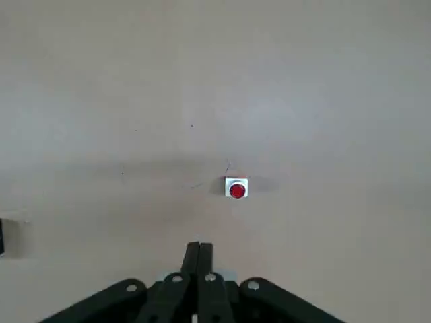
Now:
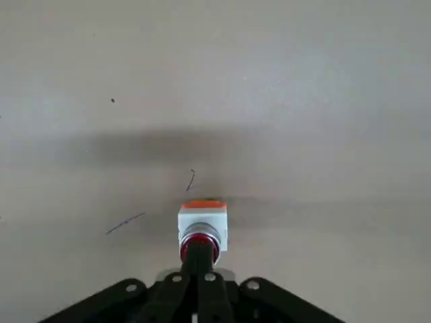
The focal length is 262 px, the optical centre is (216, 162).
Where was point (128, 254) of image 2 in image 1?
[193, 205]
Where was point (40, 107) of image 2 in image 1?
[155, 128]
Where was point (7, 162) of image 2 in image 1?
[136, 155]
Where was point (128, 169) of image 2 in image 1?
[197, 160]
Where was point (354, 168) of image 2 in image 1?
[309, 163]
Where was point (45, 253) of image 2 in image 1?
[149, 203]
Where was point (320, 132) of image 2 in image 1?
[292, 145]
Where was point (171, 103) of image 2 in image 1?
[220, 129]
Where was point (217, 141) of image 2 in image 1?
[242, 148]
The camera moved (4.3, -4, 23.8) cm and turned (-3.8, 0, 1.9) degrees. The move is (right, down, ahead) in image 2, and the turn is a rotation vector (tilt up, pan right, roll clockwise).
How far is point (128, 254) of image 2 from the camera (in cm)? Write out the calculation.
Same point in image 1: (193, 205)
Lens distortion: small
With the camera's turn undone = (193, 205) rotated by (3.8, 0, -1.9) degrees = (194, 188)
Disparity in x = 194 − 128 = 66 px
Pixels from centre = 194 − 216 = -22 px
Depth = (focal length × move right − pixels from centre × move ahead) ÷ disparity = (262 × 4.3 − (-22) × 23.8) ÷ 66 = (1126.6 − (-523.6)) ÷ 66 = 1650.2 ÷ 66 = 25.0 cm
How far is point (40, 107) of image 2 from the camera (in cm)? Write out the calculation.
Same point in image 1: (155, 128)
Lens distortion: small
With the camera's turn undone = (155, 128) rotated by (3.8, 0, -1.9) degrees = (153, 112)
Disparity in x = 153 − 40 = 113 px
Pixels from centre = 153 − 216 = -63 px
Depth = (focal length × move right − pixels from centre × move ahead) ÷ disparity = (262 × 4.3 − (-63) × 23.8) ÷ 113 = (1126.6 − (-1499.4)) ÷ 113 = 2626 ÷ 113 = 23.2 cm
